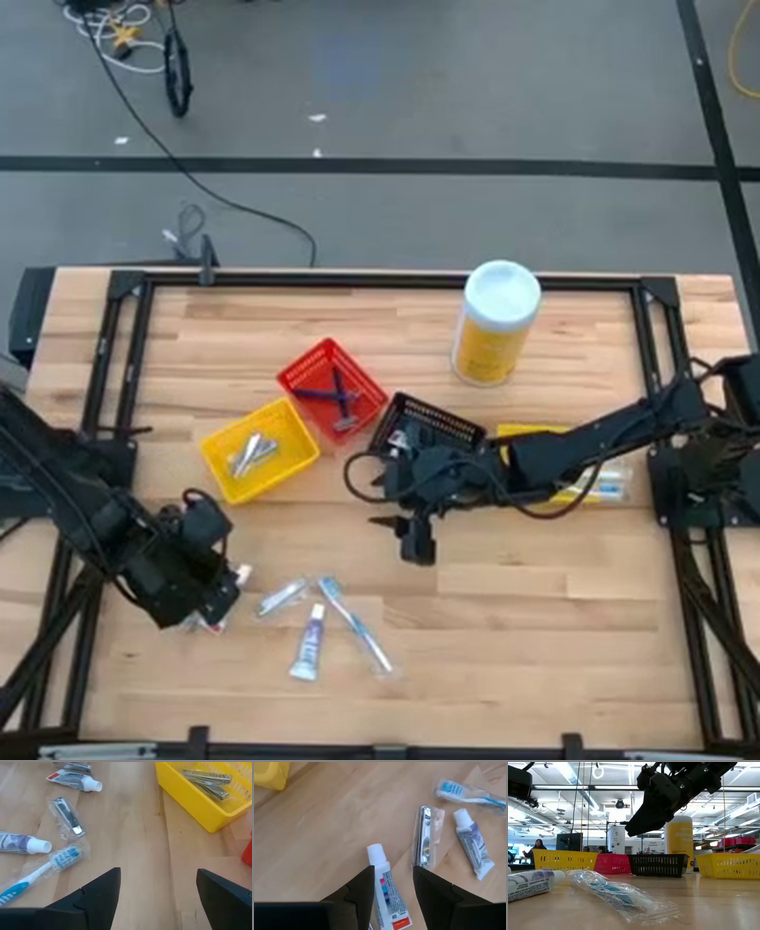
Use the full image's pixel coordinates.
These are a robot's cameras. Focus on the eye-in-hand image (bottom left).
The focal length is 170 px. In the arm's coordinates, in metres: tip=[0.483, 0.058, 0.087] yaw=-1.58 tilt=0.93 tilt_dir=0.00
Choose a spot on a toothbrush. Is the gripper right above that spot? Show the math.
Toothbrush: at (33, 878)
Where the gripper would land: (156, 909)
Gap right in the picture ≈ -0.143 m
Gap up in the picture ≈ 0.032 m
Picture right, in the arm's axes = (cos(yaw), sin(yaw)) = (cos(-1.58), sin(-1.58)) = (-0.009, -1.000)
Picture up, in the arm's axes = (-sin(yaw), cos(yaw)) = (1.000, -0.009)
Move = gap right × picture right + gap up × picture up = -0.143 × (-0.009, -1.000) + 0.032 × (1.000, -0.009) = (0.033, 0.143) m
Target = tip + move = (0.483, 0.058) + (0.033, 0.143) = (0.516, 0.201) m
Distance to move = √(0.033² + 0.143²) = 0.147 m
Lined up (within 0.02 m)? 0.147 ≥ 0.02, so no
